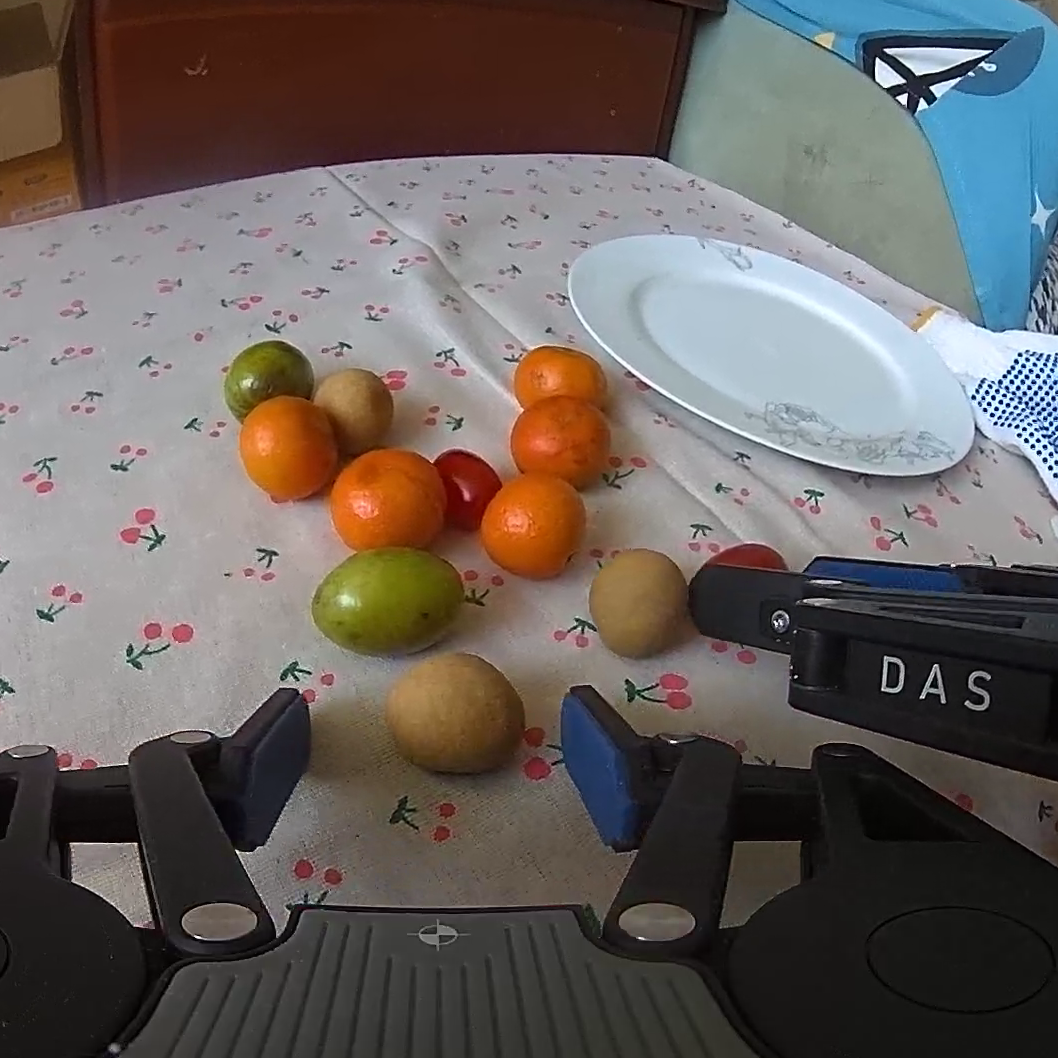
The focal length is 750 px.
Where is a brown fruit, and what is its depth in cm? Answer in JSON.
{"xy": [456, 713], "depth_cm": 14.9}
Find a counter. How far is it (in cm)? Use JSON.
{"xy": [39, 393], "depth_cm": 24.4}
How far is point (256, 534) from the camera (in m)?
0.21
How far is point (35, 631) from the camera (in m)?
0.17
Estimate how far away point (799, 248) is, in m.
0.43
